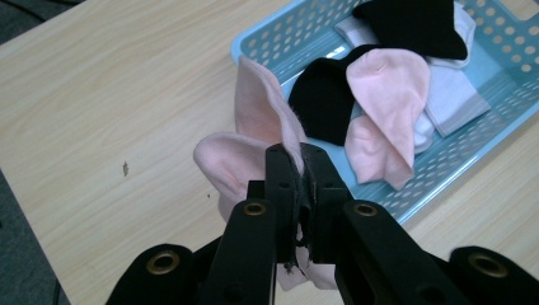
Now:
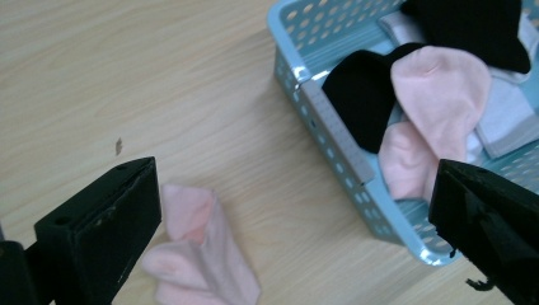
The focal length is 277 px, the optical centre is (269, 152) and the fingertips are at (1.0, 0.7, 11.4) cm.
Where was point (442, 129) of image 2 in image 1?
[393, 119]
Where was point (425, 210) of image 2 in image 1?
[388, 189]
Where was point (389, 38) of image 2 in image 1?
[346, 42]
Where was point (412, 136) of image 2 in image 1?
[371, 127]
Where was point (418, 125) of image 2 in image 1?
[373, 117]
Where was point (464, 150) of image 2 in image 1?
[413, 135]
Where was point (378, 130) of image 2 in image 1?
[342, 125]
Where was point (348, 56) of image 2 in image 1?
[310, 64]
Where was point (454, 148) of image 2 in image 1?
[404, 134]
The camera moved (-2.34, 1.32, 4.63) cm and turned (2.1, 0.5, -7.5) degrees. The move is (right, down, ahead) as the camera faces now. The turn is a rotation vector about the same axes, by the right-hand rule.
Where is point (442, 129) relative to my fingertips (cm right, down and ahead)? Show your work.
In image 1: (393, 119)
Lens distortion: small
Corrected for the turn = (393, 119) rotated by (-2.1, -0.5, 7.5) degrees = (392, 146)
Disparity in x = 392 − 442 = -50 px
Pixels from centre = 392 − 269 = 123 px
Depth = (focal length × move right − pixels from centre × move ahead) / disparity = (277 × (-2.34) − 123 × 4.63) / (-50) = (-648.18 − 569.49) / (-50) = -1217.67 / (-50) = 24.4 cm
Right of the camera ≈ 15.4 cm
Down from the camera ≈ -2.1 cm
Offset = (right, down, depth) − fingertips = (15.4, -2.1, 24.4) − (1.0, 0.7, 11.4) = (14.4, -2.8, 13.0) cm
If I closed now, would that point be between the fingertips? no
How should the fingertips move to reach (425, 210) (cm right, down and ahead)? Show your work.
In image 1: (388, 189)
Lens distortion: small
Corrected for the turn = (388, 189) rotated by (-2.1, -0.5, 7.5) degrees = (379, 214)
Disparity in x = 379 − 425 = -46 px
Pixels from centre = 379 − 269 = 110 px
Depth = (focal length × move right − pixels from centre × move ahead) / disparity = (277 × (-2.34) − 110 × 4.63) / (-46) = (-648.18 − 509.3) / (-46) = -1157.48 / (-46) = 25.2 cm
Right of the camera = (x − centre x) × depth / focal length = (425 − 269) × 25.2 / 277 = 14.2 cm
Down from the camera = (y − centre y) × depth / focal length = (210 − 152) × 25.2 / 277 = 5.3 cm
Offset = (right, down, depth) − fingertips = (14.2, 5.3, 25.2) − (1.0, 0.7, 11.4) = (13.2, 4.6, 13.8) cm
If I closed now, would that point be between the fingertips? no
